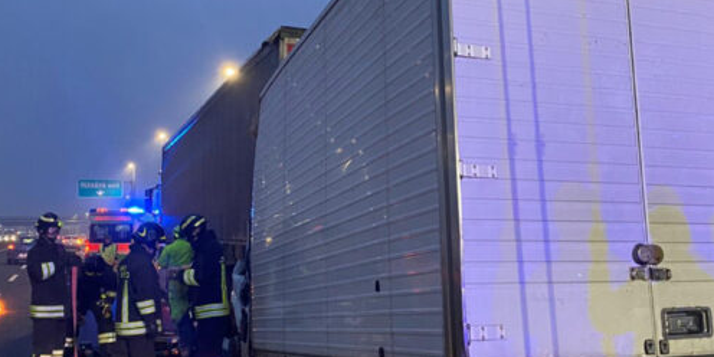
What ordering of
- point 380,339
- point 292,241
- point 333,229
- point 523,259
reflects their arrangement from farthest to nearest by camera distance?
point 292,241 > point 333,229 > point 380,339 > point 523,259

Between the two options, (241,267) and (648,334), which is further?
(241,267)

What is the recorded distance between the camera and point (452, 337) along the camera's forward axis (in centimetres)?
335

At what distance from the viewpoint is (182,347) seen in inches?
386

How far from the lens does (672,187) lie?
384 centimetres

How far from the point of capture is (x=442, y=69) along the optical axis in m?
3.60

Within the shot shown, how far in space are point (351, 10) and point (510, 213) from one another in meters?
2.11

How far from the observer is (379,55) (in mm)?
4402

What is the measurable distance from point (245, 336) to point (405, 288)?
4166 millimetres

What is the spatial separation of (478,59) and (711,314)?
1.79 m

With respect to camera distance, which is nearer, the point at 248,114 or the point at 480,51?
the point at 480,51

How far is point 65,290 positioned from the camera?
8226 mm

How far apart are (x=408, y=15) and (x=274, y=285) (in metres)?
3.38

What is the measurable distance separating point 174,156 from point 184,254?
9649 millimetres

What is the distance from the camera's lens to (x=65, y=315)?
320 inches

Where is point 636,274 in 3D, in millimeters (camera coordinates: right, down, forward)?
(1421, 486, 3671)

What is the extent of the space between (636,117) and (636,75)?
0.24 metres

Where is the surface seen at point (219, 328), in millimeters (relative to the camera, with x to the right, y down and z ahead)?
(-1354, 1486, 7360)

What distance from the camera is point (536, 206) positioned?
3.59m

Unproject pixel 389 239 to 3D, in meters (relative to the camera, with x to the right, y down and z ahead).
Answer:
(0.18, 0.34, 4.10)

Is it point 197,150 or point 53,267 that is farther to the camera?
point 197,150

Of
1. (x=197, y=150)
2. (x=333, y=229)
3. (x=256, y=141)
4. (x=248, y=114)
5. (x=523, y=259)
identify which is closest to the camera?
(x=523, y=259)

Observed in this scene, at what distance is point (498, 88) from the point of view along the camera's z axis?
367cm
